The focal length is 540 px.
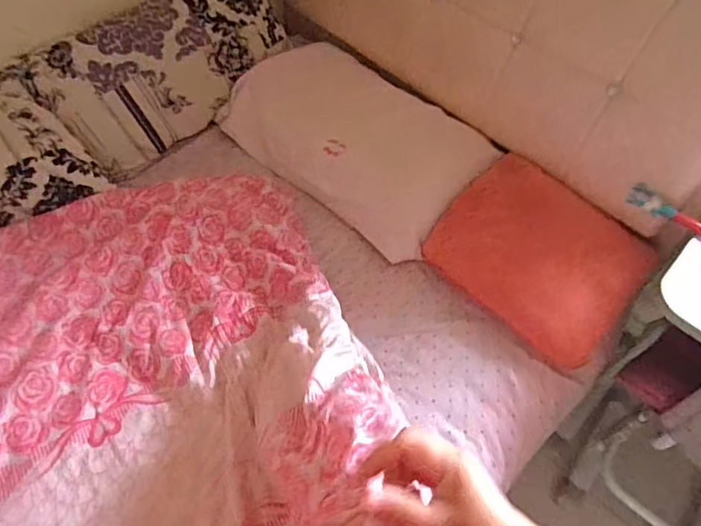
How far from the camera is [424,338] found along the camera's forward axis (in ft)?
3.410

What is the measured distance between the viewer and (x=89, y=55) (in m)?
1.105

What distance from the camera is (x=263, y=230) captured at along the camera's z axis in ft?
3.520

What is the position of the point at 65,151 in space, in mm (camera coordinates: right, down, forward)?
(-545, -213, 1038)

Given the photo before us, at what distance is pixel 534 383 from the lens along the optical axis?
1.003m

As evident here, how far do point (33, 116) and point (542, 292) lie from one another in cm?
104.5

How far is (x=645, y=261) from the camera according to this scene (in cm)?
106.3

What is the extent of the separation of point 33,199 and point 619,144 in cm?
111.6

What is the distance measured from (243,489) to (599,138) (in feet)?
2.985

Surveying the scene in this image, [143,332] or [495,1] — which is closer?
[143,332]

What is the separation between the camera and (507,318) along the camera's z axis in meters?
1.055

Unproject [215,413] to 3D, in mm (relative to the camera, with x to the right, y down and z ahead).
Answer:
(-217, 243, 873)

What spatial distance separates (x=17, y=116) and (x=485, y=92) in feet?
3.100

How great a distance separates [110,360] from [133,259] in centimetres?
19.9

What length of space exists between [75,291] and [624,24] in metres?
1.086

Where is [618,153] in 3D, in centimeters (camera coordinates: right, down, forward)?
(52.1, -21.4, 105.6)

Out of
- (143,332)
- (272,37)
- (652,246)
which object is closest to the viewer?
(143,332)

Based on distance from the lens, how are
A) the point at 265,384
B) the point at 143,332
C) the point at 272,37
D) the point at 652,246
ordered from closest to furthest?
the point at 265,384
the point at 143,332
the point at 652,246
the point at 272,37

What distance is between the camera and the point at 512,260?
108.8 centimetres

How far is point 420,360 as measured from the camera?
1.002 meters

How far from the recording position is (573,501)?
51.95 inches

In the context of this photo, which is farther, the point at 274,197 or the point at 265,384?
the point at 274,197

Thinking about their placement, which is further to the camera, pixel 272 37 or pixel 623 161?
pixel 272 37
